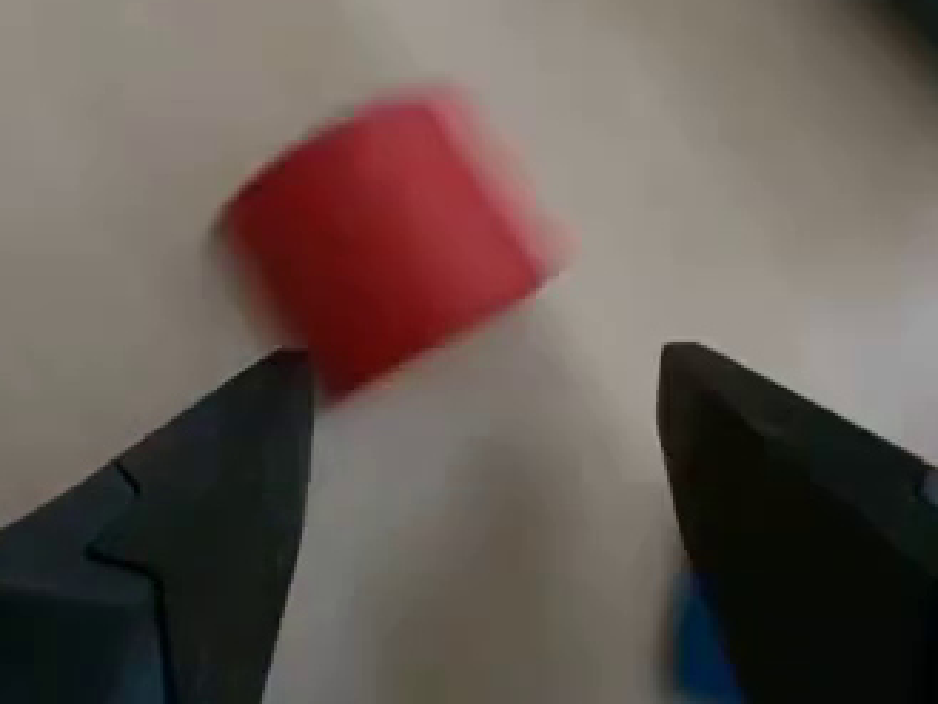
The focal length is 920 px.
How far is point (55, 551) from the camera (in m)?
0.061
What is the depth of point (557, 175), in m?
0.147
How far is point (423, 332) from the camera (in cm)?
11.2
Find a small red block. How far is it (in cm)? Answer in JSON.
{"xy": [386, 240], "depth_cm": 11.3}
